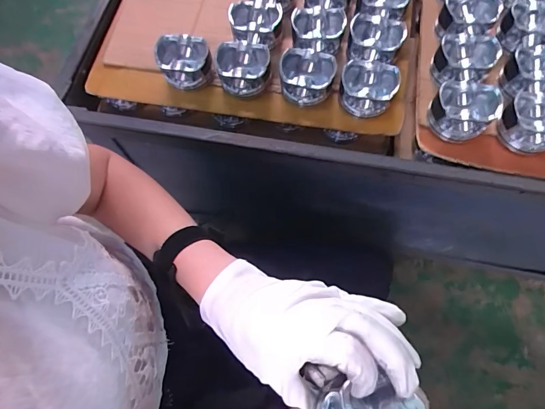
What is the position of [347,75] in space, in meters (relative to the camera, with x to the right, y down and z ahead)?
(0.113, -0.195, 0.541)

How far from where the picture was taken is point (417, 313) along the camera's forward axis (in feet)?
3.604

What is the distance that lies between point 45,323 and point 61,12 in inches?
66.42

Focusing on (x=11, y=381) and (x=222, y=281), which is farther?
(x=222, y=281)

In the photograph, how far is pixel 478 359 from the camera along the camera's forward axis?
1.033 metres

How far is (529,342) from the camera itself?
3.401ft

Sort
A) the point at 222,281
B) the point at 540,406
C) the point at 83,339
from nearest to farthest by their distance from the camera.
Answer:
the point at 83,339, the point at 222,281, the point at 540,406

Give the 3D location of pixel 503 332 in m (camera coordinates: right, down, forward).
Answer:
(0.666, 0.369, 1.037)

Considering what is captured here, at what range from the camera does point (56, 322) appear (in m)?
0.235

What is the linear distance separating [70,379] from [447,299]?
1136 mm

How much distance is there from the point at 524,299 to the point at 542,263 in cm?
30.9

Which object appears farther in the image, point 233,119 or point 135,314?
point 233,119

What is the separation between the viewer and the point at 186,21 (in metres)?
0.611

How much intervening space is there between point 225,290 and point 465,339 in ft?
3.349

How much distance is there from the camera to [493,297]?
1067 mm

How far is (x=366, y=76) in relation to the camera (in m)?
0.536

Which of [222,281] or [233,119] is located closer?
[222,281]

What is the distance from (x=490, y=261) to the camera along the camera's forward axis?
2.870ft

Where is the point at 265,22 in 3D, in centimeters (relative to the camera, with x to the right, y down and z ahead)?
(-1.1, -29.4, 58.1)

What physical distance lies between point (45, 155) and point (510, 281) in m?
1.219

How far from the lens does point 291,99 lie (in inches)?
21.58

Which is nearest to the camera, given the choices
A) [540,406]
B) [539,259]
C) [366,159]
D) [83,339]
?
[83,339]

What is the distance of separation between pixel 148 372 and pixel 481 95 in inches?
21.10
